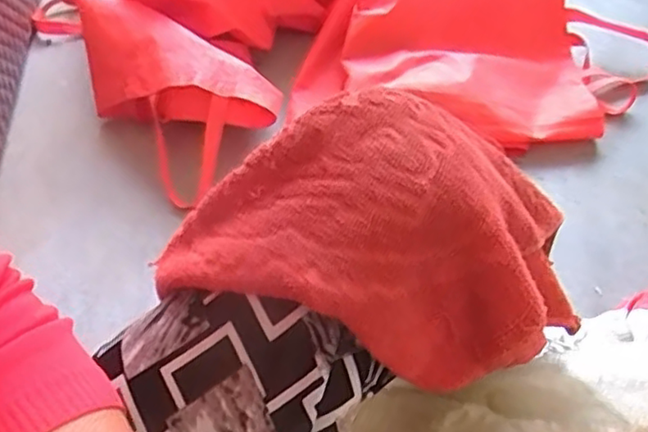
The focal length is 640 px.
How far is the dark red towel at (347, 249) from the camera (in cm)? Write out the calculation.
Endpoints: (208, 192), (580, 325)
True size ≈ 23.6 cm
Apparent size = √((580 - 208)² + (325 - 192)²) = 395 px
Depth = focal length × true size / apparent size = 640 × 23.6 / 395 = 38.2 cm
